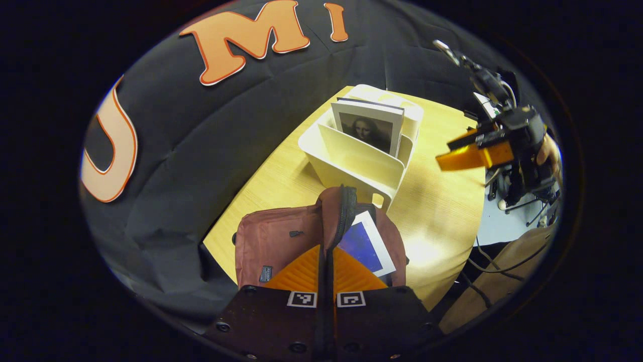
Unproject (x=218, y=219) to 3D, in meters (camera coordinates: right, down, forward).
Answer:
(-0.389, 0.152, 0.514)

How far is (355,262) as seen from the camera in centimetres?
10.7

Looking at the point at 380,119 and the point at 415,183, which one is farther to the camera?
the point at 415,183

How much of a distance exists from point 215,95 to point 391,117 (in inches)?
15.86

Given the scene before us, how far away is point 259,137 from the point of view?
1.606 ft

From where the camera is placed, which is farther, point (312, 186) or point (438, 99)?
point (438, 99)

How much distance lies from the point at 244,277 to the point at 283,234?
15.8 centimetres

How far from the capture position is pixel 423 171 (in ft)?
1.398

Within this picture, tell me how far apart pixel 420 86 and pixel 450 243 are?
1.364 m

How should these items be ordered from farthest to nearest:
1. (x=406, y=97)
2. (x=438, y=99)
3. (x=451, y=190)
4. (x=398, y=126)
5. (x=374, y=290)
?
(x=438, y=99) > (x=406, y=97) > (x=451, y=190) > (x=398, y=126) > (x=374, y=290)

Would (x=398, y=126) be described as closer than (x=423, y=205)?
Yes

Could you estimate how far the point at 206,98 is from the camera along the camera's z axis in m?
0.254

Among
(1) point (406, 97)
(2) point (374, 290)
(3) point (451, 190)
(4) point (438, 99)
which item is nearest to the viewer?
(2) point (374, 290)

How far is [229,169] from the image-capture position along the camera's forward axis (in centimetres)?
44.5

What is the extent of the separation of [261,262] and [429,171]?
1.809 ft

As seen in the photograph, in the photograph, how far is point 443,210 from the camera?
350mm

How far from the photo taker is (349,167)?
47.5 cm

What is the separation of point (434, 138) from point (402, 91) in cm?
96.5

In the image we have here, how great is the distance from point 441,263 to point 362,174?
1.232ft

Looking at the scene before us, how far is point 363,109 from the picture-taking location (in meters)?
0.294

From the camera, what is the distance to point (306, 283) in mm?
81

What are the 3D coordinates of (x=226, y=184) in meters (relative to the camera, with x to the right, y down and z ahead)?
(-0.306, -0.001, 0.467)

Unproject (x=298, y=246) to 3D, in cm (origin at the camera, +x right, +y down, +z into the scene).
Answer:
(-4.8, 15.5, 33.0)
